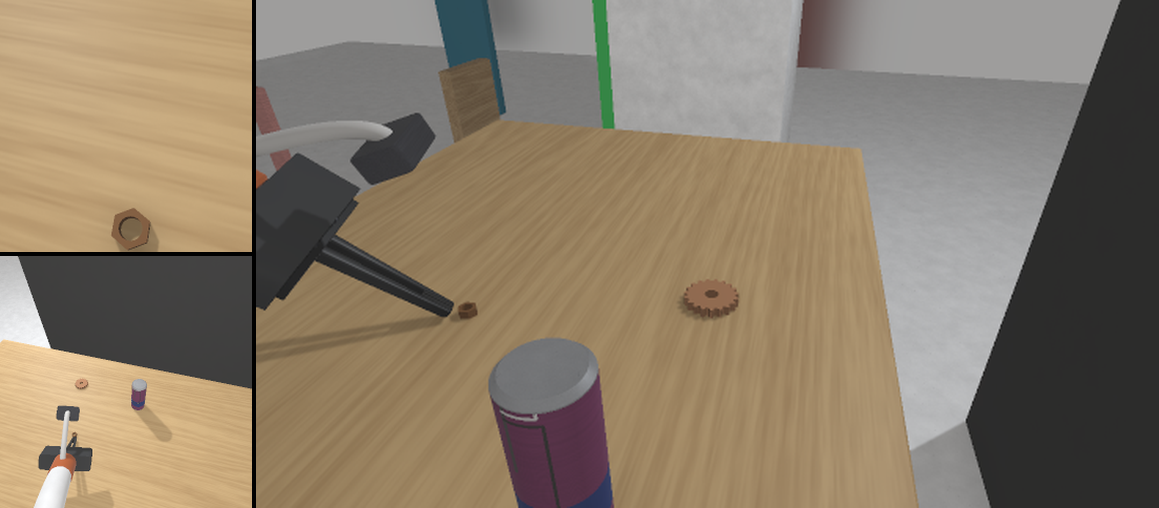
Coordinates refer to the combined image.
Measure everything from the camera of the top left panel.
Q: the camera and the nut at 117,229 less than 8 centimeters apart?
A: No.
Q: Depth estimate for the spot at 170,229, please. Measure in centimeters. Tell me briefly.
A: The z-distance from the camera to the spot at 170,229 is 15.2 centimeters.
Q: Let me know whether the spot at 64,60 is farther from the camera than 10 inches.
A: No.
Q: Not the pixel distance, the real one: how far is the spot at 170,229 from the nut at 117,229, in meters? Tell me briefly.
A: Straight-line distance, the spot at 170,229 to the nut at 117,229: 0.025 meters.
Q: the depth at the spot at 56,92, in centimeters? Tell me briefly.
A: In this image, the depth of the spot at 56,92 is roughly 18.5 centimeters.
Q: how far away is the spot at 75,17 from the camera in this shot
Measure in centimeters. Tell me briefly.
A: The spot at 75,17 lies at roughly 20.3 centimeters from the camera.
